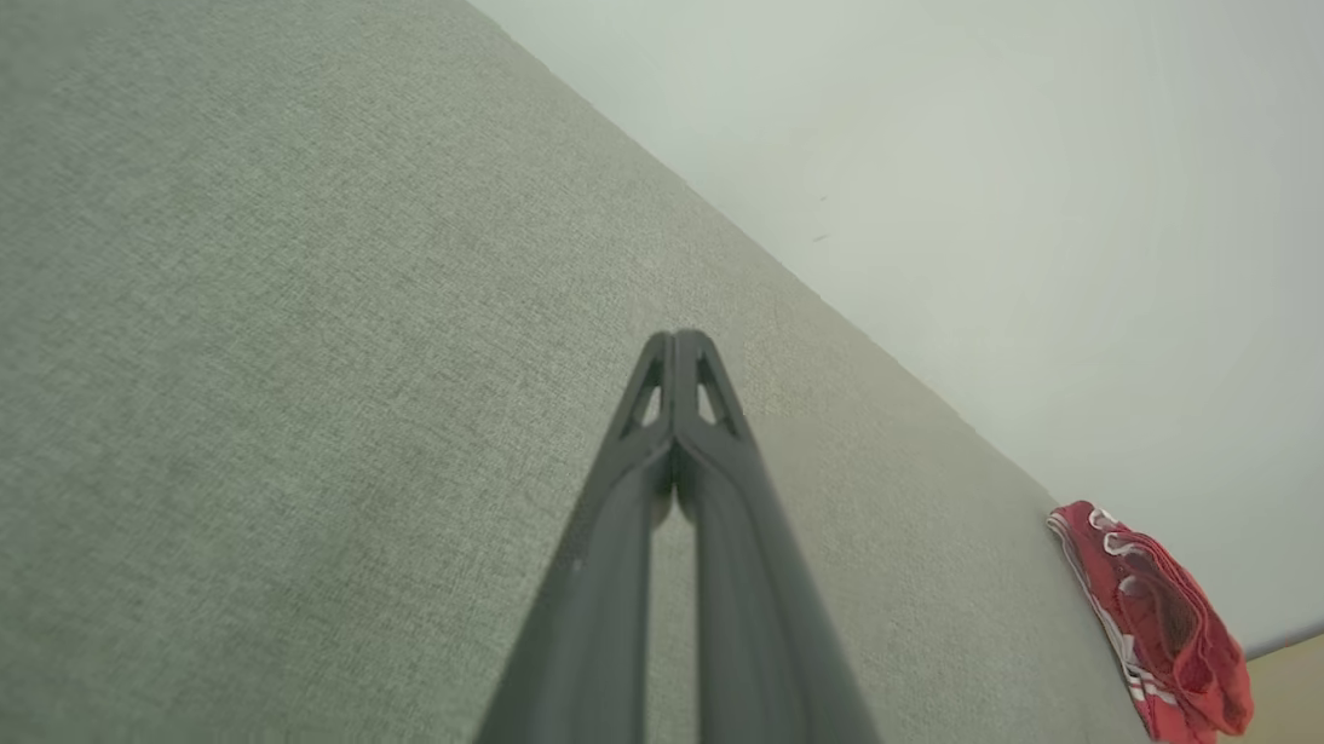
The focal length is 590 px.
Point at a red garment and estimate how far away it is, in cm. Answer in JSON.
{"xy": [1179, 651], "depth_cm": 43.7}
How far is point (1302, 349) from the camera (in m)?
0.72
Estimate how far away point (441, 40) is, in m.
0.38
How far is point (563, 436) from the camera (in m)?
0.23
